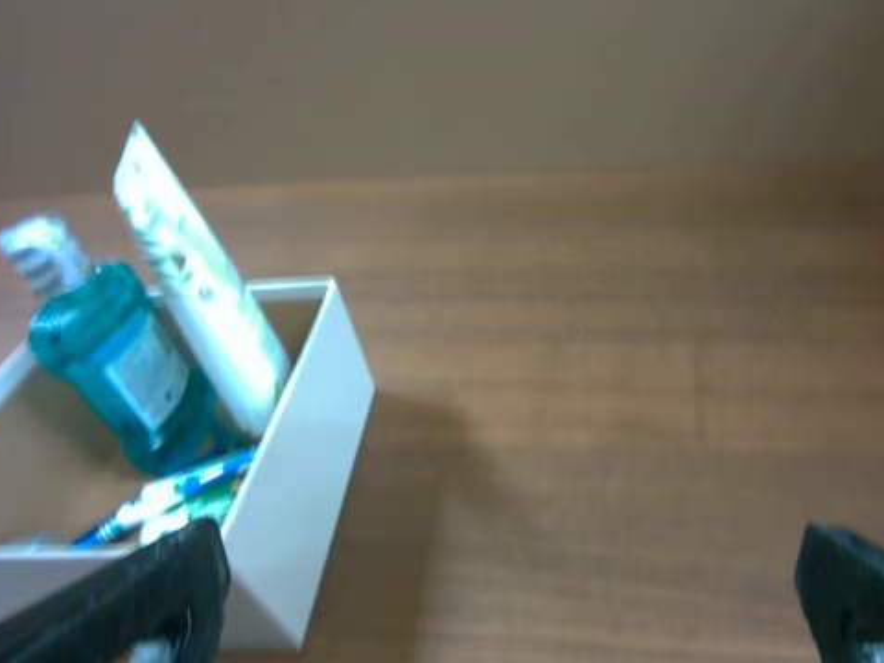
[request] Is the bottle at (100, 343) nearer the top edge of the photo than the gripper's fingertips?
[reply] yes
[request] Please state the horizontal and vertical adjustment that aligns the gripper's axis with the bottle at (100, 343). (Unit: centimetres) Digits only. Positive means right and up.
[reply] -24.0, -7.3
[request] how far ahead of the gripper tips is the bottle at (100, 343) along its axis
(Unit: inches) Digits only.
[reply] 8.8
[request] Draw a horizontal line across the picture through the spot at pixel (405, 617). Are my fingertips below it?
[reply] no
